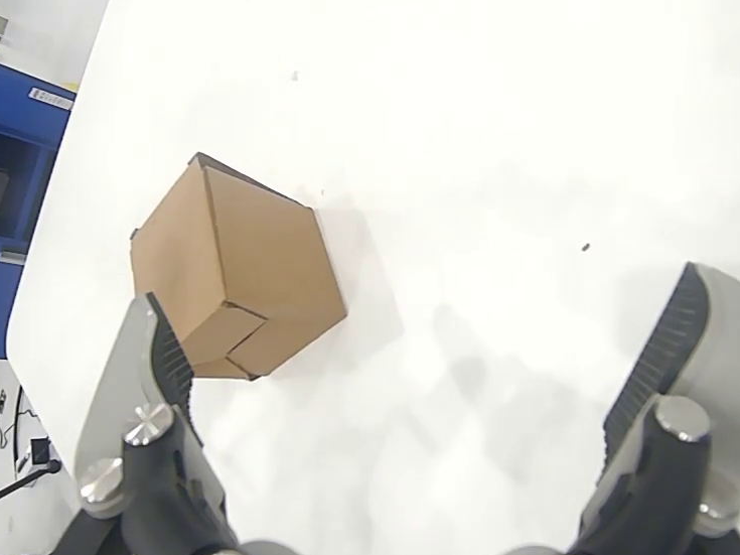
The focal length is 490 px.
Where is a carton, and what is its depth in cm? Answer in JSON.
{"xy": [239, 275], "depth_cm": 22.8}
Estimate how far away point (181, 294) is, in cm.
23.6
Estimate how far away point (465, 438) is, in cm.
21.8
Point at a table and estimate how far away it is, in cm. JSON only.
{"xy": [536, 8], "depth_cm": 24.2}
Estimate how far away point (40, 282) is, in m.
0.601
